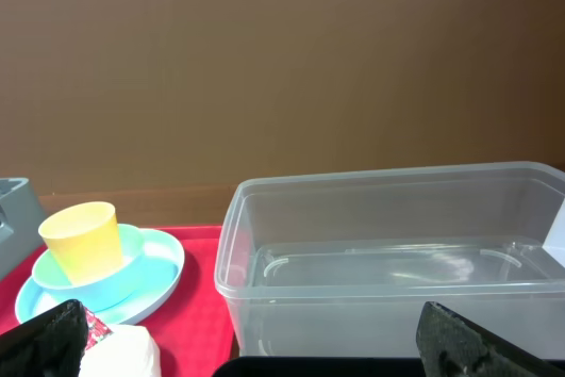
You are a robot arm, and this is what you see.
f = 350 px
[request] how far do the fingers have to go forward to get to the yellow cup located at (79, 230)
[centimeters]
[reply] 23.0 cm in the pointing direction.
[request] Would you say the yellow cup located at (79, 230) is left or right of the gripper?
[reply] Left for the yellow cup located at (79, 230).
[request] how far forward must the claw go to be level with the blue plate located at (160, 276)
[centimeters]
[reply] Approx. 24.4 cm.
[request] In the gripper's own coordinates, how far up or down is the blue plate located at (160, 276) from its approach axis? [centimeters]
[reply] In the gripper's frame, the vertical correction needed to align with the blue plate located at (160, 276) is 18.1 cm down.
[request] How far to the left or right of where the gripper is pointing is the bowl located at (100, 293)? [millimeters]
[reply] Just about 151 mm to the left.
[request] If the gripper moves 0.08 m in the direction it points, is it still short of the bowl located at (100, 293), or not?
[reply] Yes
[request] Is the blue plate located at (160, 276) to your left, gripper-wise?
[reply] Yes
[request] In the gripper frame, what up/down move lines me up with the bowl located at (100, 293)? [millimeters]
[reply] The gripper's vertical error to the bowl located at (100, 293), expressed in its own frame, is 162 mm down.
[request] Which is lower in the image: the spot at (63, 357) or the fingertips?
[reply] In the image, the spot at (63, 357) appears lower than the fingertips.
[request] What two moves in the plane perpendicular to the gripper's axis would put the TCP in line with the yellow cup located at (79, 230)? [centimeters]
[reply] You'd move 17.9 cm to the left and 11.2 cm down.
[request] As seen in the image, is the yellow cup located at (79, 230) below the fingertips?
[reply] No.
